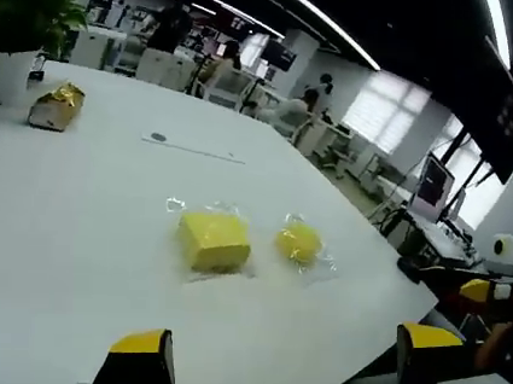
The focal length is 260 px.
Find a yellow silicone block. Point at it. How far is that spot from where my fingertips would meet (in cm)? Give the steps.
Where the fingertips would meet: at (281, 311), depth ~ 12.4 cm
Yellow silicone block: at (213, 237), depth ~ 31.8 cm
Forward = object depth - fingertip depth = 31.8 - 12.4 = 19.4 cm
Right of the fingertips ~ -9.1 cm
Down from the fingertips ~ -1.9 cm
Straight-line distance = sqrt(forward**2 + right**2 + down**2) = sqrt(19.4**2 + (-9.1)**2 + (-1.9)**2) = 21.5 cm
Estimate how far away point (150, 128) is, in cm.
55.3
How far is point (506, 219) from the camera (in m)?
3.139
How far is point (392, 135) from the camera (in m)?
4.844
